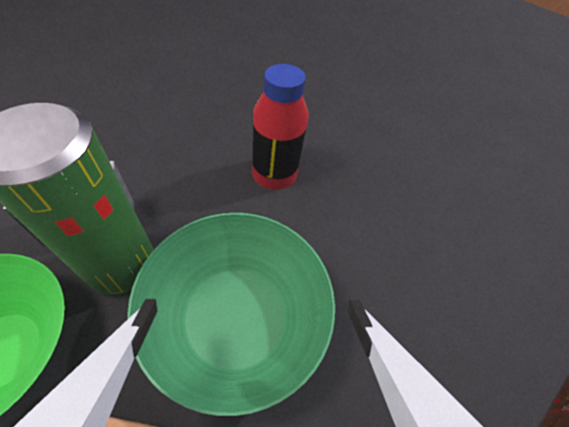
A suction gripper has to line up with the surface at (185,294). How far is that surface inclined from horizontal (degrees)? about 47°
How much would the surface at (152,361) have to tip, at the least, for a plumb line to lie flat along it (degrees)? about 26°
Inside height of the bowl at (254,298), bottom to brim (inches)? about 1.6 inches
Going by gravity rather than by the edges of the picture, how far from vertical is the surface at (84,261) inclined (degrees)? about 0°
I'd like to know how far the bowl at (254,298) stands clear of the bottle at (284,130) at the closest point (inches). about 2.5 inches
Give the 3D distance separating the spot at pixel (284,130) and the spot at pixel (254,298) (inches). about 5.2 inches
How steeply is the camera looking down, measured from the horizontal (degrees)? about 54°
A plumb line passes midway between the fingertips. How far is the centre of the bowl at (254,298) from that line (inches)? about 0.8 inches
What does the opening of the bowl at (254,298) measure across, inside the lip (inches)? about 4.9 inches
